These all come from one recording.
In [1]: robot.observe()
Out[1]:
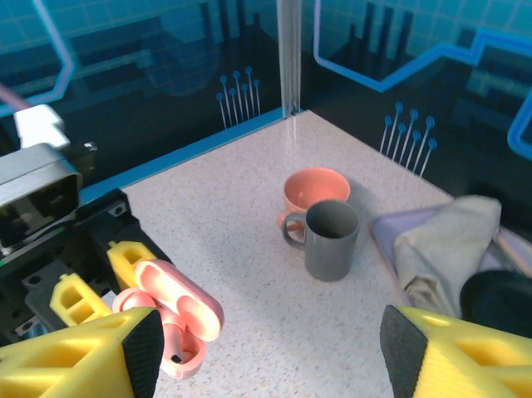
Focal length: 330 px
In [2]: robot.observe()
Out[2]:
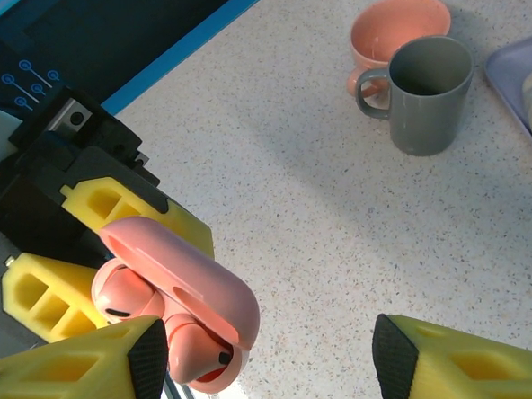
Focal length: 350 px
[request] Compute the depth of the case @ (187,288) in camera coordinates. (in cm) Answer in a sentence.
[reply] The case @ (187,288) appears at a camera distance of 9.7 cm.
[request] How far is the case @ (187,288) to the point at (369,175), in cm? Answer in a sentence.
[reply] The segment joining the case @ (187,288) and the point at (369,175) has a length of 38.0 cm.
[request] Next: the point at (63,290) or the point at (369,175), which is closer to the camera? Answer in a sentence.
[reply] Of the point at (63,290) and the point at (369,175), nearest the camera position is the point at (63,290).
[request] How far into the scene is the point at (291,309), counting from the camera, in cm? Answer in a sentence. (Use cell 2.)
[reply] Looking through the camera, the point at (291,309) is about 40.1 cm away.
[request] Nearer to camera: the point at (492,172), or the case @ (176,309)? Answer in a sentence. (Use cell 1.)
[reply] Between the point at (492,172) and the case @ (176,309), the one that comes first in depth is the case @ (176,309).
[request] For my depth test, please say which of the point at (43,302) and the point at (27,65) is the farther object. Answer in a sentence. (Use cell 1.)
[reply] For the point at (43,302) versus the point at (27,65), the deeper object is the point at (27,65).
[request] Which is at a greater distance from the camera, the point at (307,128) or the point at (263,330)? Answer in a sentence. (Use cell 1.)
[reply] Depth comparison of the point at (307,128) and the point at (263,330): the farther is the point at (307,128).
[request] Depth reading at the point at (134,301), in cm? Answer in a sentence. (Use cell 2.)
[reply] The camera depth at the point at (134,301) is 11.3 cm.
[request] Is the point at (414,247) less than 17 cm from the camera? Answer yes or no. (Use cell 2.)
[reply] no
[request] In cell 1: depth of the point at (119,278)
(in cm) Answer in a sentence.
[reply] From where the picture was taken, the point at (119,278) is about 20.6 cm away.
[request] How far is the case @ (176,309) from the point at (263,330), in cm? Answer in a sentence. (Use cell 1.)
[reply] The segment joining the case @ (176,309) and the point at (263,330) has a length of 32.9 cm.
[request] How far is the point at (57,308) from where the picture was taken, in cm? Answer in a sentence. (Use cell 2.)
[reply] The range from the camera to the point at (57,308) is 12.3 cm.
